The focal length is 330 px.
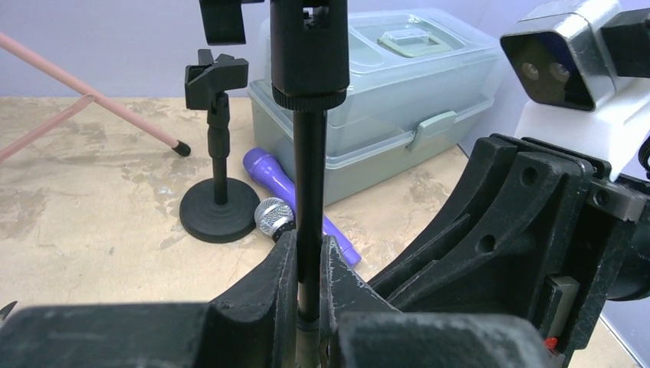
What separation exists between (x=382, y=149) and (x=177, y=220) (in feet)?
0.973

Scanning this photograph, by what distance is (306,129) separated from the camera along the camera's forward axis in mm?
98

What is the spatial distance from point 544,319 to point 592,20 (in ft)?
0.395

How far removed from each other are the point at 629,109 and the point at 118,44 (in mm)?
654

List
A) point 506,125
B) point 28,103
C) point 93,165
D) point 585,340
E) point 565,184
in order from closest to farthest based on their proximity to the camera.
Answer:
point 565,184 → point 585,340 → point 93,165 → point 28,103 → point 506,125

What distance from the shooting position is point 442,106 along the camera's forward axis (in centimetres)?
51.5

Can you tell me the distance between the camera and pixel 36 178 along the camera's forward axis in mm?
445

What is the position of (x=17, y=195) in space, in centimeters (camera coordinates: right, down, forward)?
(-40.1, 1.3, 42.1)

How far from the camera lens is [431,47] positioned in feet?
1.616

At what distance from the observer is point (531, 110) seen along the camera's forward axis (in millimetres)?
168

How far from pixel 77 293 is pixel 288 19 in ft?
1.363

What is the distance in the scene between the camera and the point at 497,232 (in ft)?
0.454

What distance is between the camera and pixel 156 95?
61.6 centimetres

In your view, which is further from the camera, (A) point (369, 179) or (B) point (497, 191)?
(A) point (369, 179)

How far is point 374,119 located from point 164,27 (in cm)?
39.4

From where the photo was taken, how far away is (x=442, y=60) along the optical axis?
1.523 ft

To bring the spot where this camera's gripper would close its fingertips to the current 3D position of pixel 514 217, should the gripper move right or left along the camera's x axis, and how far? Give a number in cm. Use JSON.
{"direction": "right", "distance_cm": 8.3}

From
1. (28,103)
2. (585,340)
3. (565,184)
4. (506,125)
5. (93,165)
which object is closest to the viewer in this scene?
(565,184)

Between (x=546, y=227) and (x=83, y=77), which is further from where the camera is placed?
(x=83, y=77)

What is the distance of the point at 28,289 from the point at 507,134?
0.770 m

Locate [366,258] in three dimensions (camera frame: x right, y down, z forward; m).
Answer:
(0.052, 0.103, 0.465)

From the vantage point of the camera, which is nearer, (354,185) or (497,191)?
(497,191)

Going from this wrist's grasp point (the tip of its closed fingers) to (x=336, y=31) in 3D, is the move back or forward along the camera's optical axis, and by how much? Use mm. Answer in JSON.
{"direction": "back", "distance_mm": 67}

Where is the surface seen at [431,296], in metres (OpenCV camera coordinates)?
(0.047, 0.051, 0.151)

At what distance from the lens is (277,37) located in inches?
3.22

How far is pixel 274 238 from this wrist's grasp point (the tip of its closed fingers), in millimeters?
292

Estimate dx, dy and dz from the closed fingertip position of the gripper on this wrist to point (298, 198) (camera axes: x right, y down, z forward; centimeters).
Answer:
(-0.3, -2.0, -3.4)
